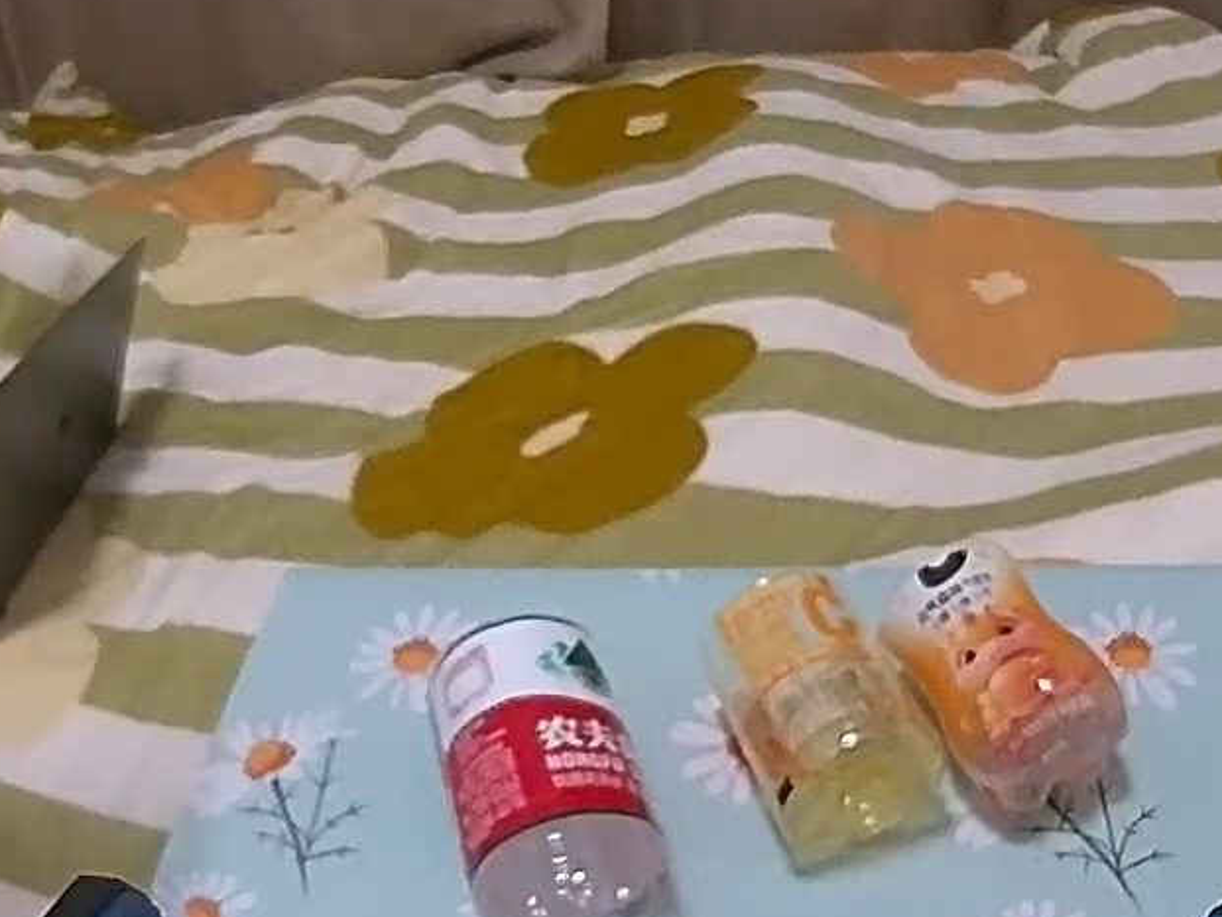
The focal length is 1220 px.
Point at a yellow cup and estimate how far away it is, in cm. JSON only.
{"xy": [823, 731], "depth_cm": 37.7}
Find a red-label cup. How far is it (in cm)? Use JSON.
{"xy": [567, 849], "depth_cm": 34.7}
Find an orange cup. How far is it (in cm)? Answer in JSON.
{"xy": [1000, 681], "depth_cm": 38.6}
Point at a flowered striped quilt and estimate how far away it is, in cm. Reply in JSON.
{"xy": [656, 288], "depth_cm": 99.6}
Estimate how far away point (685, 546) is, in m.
0.766
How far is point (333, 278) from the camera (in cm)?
108.9
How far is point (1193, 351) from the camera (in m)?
0.913
